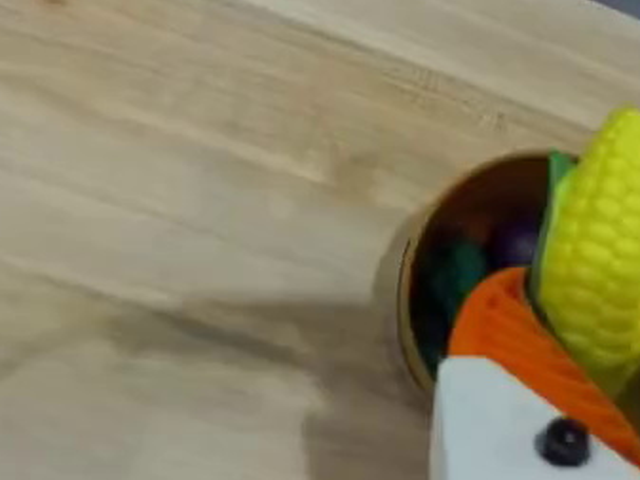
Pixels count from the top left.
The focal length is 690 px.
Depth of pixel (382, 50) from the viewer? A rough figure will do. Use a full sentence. Pixel (382, 50) appears at a camera distance of 43 cm.
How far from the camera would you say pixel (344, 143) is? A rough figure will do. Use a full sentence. The camera is separated from pixel (344, 143) by 41 cm.
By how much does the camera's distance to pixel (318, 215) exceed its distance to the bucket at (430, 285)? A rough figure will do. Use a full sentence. The extra depth of pixel (318, 215) over the bucket at (430, 285) is 6 cm.
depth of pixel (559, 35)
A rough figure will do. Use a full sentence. From the lens, pixel (559, 35) is about 44 cm away.
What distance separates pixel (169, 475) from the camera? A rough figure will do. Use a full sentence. The distance between the lens and pixel (169, 475) is 35 cm.
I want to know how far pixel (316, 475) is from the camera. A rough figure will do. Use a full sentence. Looking through the camera, pixel (316, 475) is about 36 cm away.
